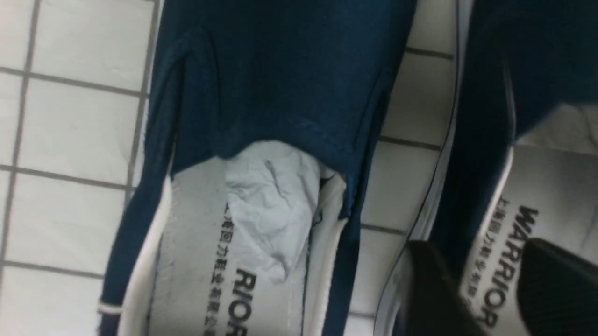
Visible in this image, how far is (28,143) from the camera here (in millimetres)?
178

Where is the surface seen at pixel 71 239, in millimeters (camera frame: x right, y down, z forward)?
(-97, 29, 181)

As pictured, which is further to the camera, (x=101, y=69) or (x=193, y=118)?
(x=101, y=69)

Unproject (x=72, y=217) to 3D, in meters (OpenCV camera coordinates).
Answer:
(-0.096, 0.019, 0.181)

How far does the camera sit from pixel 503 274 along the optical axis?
0.182 m

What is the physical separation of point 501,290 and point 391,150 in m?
0.076

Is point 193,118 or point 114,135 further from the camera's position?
point 114,135

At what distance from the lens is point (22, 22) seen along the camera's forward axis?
0.572ft

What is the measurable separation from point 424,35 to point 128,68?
0.411ft

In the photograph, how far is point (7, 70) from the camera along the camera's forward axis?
0.176m

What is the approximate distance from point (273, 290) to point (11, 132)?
0.128 meters

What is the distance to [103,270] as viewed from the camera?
0.602 ft

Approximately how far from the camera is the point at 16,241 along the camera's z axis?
0.593 feet

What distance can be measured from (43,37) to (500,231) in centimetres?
20.8

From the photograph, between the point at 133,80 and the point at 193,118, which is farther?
the point at 133,80

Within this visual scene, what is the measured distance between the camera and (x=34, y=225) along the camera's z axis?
7.10 inches

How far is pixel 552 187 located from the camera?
0.591ft

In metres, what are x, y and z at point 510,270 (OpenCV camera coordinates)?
(0.091, 0.042, 0.182)

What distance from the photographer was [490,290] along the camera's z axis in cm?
18.3

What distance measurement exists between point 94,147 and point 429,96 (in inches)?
5.67

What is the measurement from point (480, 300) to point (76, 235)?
0.576 feet
